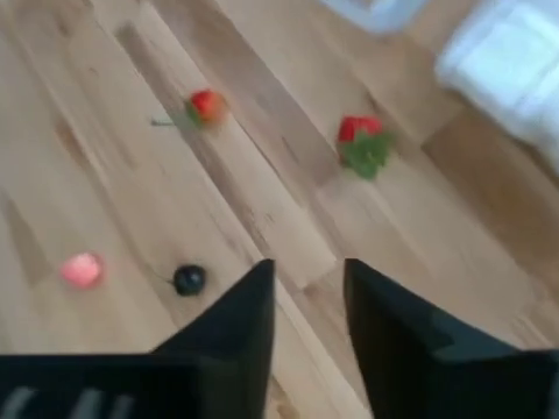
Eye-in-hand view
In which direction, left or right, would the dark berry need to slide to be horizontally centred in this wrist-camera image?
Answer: right
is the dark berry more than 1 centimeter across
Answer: Yes.
